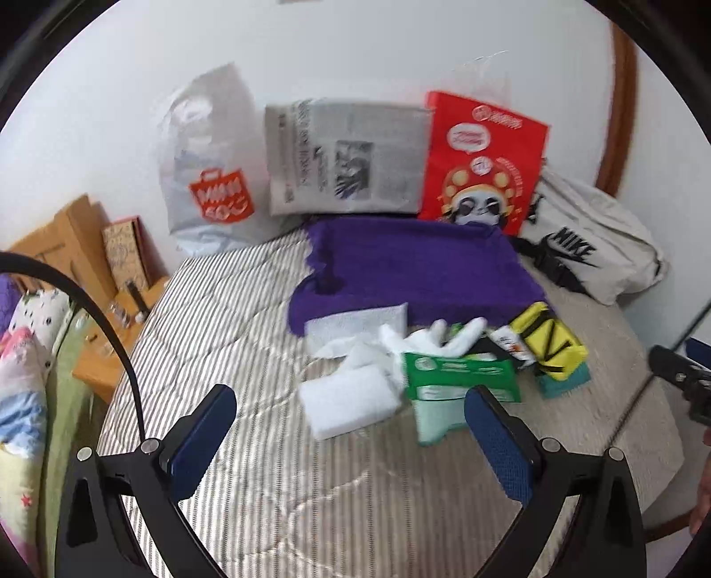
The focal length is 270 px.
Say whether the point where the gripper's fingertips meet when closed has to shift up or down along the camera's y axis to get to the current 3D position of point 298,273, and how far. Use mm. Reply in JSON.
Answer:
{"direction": "up", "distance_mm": 89}

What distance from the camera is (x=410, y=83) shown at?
1.205 feet

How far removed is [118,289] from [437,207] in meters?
0.905

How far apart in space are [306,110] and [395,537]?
1.793 feet

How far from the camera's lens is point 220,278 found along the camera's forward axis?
1.304 feet

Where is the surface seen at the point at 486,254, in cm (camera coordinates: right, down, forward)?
(24.9, -10.1, 45.2)

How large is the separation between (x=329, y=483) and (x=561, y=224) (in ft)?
1.850

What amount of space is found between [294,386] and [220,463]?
0.372 ft

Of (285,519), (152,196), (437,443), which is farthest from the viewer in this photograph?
(152,196)

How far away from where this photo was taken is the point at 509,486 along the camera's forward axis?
6.2cm

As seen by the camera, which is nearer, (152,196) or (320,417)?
(320,417)

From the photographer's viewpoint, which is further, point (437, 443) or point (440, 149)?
point (440, 149)

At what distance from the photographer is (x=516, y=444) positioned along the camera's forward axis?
6.5 cm

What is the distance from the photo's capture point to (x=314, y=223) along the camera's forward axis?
0.442m

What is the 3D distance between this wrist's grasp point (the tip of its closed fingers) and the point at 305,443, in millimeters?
141

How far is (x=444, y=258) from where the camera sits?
1.426 feet

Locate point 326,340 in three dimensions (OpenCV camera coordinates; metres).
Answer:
(-0.029, 0.037, 0.319)

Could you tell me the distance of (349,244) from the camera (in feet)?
1.462

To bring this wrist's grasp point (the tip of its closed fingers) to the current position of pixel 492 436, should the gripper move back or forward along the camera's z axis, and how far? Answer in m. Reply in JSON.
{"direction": "back", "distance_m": 0.051}

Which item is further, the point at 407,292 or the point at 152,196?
the point at 152,196

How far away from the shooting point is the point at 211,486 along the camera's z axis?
0.622ft

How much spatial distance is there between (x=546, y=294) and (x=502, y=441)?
1.457ft

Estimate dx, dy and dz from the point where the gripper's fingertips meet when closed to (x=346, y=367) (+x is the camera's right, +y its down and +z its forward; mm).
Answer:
(-4, 22, 130)

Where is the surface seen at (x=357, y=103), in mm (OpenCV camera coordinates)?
(10, -323, 340)

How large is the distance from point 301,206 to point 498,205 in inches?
14.24

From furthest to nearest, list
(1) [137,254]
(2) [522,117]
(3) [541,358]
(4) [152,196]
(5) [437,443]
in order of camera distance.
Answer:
(1) [137,254] → (4) [152,196] → (2) [522,117] → (3) [541,358] → (5) [437,443]

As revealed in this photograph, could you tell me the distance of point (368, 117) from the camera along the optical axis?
0.355 metres
